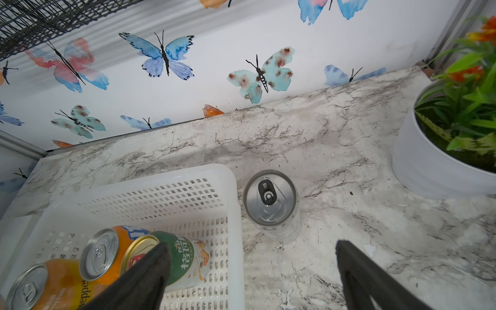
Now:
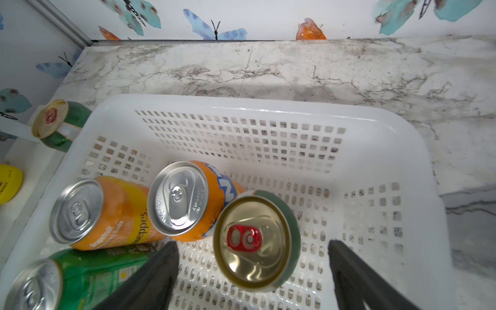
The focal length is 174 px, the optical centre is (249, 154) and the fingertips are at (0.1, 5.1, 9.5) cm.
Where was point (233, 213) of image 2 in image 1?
[133, 251]
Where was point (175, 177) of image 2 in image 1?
[99, 241]
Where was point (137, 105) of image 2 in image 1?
[77, 199]
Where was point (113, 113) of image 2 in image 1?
[59, 211]
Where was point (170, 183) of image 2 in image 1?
[95, 247]
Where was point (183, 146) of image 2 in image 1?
[122, 218]
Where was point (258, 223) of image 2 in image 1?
[146, 250]
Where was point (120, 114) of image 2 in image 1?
[65, 210]
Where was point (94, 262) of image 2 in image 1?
out of view
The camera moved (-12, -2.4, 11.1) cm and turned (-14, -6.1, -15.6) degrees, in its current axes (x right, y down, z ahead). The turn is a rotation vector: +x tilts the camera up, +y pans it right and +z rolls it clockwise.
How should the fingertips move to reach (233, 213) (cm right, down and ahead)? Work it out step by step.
Match in image 1: (133, 251)
Lens distortion: small
Without the rotation = (133, 251) rotated by (14, 6.1, 15.6) degrees = (152, 171)
Parallax in x = 152 - 233 = -81 px
Pixels from centre = 152 - 249 = -97 px
Depth = (focal length * move right - pixels from centre * move ahead) / parallax = (174 * (-12) - (-97) * 11.1) / (-81) = (-2088 - (-1076.7)) / (-81) = -1011.3 / (-81) = 12.5 cm
Right of the camera ≈ -1.1 cm
Down from the camera ≈ 4.0 cm
From the fingertips = (right, down, depth) - fingertips = (-1.1, 4.0, 12.5) - (0.1, 5.1, 9.5) = (-1.2, -1.1, 3.0) cm
Between the fingers? no
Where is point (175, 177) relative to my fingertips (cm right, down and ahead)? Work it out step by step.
Match in image 1: (99, 241)
Lens distortion: small
Without the rotation = (99, 241) rotated by (14, 6.1, 15.6) degrees = (126, 154)
Parallax in x = 126 - 175 = -49 px
Pixels from centre = 126 - 249 = -123 px
Depth = (focal length * move right - pixels from centre * move ahead) / parallax = (174 * (-12) - (-123) * 11.1) / (-49) = (-2088 - (-1365.3)) / (-49) = -722.7 / (-49) = 14.7 cm
Right of the camera = (x - centre x) * depth / focal length = (175 - 249) * 14.7 / 174 = -6.3 cm
Down from the camera = (y - centre y) * depth / focal length = (177 - 154) * 14.7 / 174 = 1.9 cm
From the fingertips = (right, down, depth) - fingertips = (-6.3, 1.9, 14.7) - (0.1, 5.1, 9.5) = (-6.4, -3.2, 5.2) cm
Between the fingers? no
